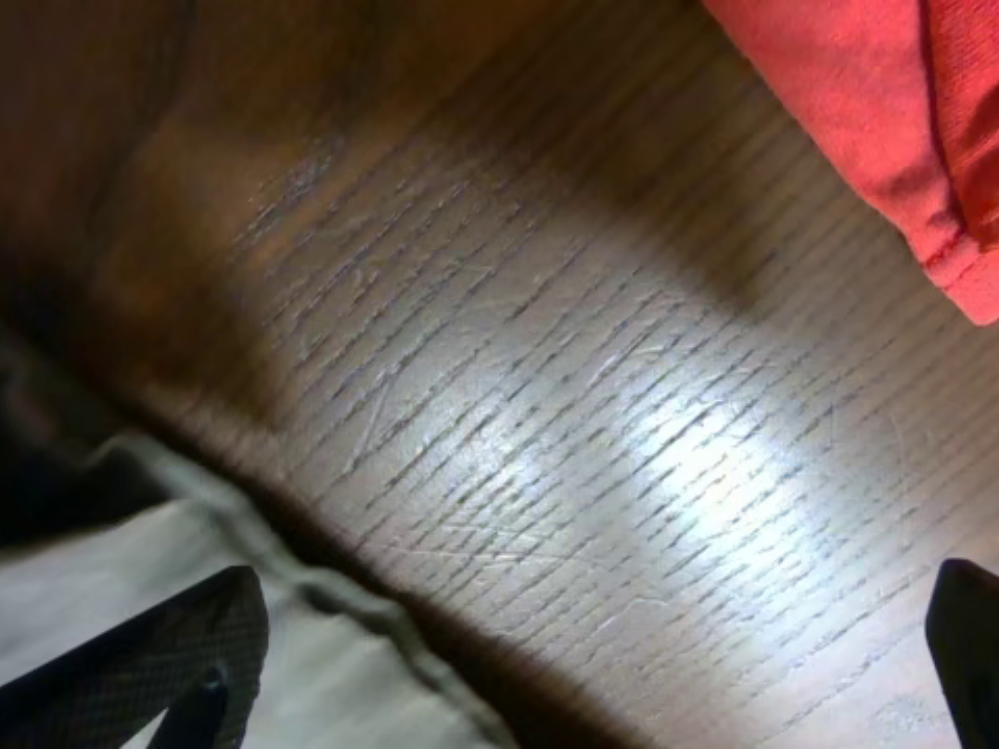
* **the trouser hem at pixel (x=350, y=698) left/right of gripper:** Left.
* **fingers to the trouser hem at pixel (x=350, y=698) forward along the tool axis:** 3 cm.
* **Image vertical correction to aim the jaws at the trouser hem at pixel (x=350, y=698):** Down.
